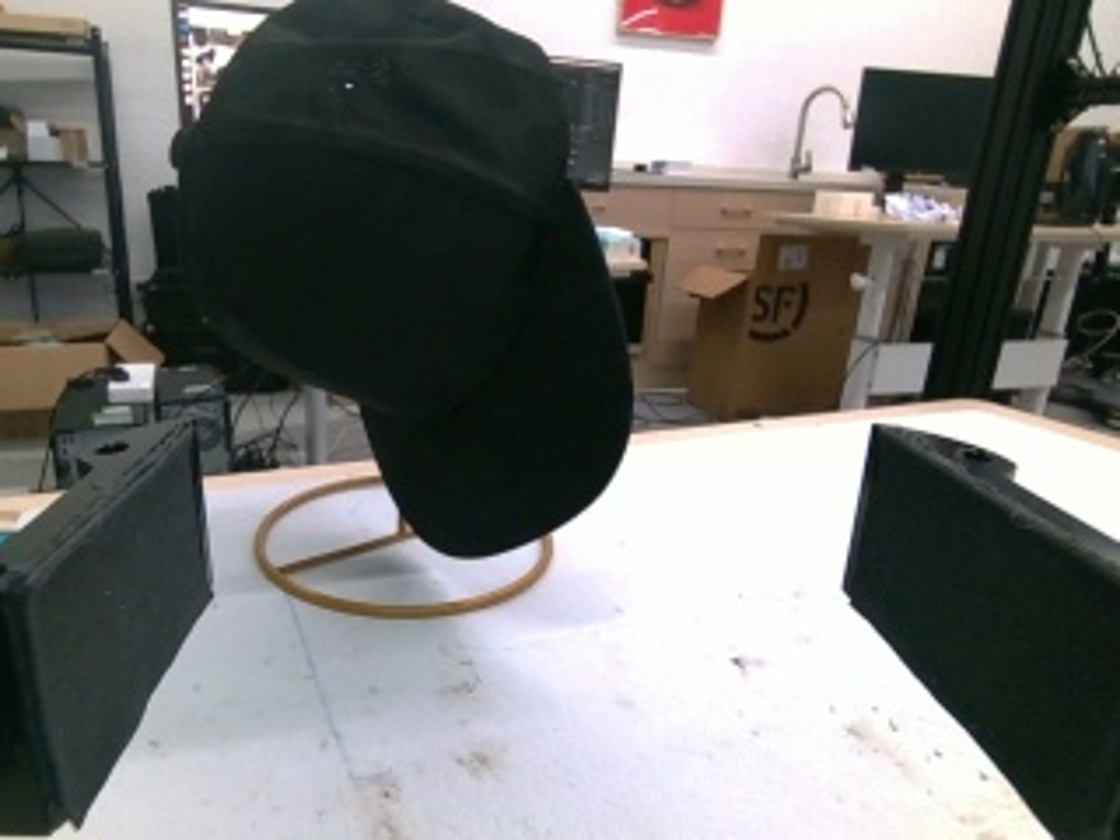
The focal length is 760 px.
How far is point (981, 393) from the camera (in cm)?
136.6
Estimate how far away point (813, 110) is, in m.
3.39
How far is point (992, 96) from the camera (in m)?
1.25
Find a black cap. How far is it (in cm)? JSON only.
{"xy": [411, 264], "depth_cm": 28.4}
